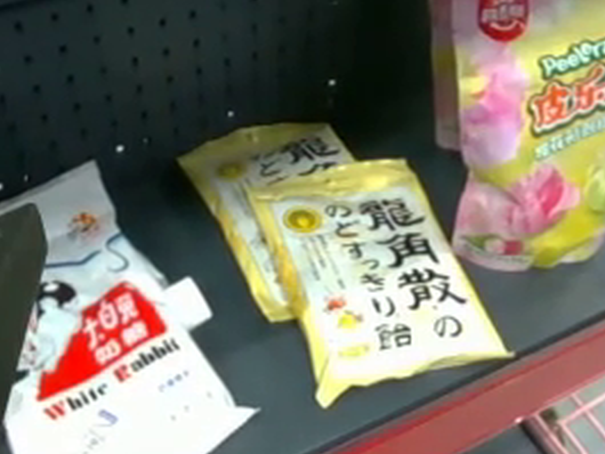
- camera-nearest of the surface at (402, 211) and the surface at (122, 265): surface at (122, 265)
- depth of the green-pink pouch located at (546, 74) (meters): 0.472
- the surface at (147, 272) ↔ the surface at (370, 99) distance (meters): 0.288
- the surface at (270, 281) range from camera (meters): 0.519
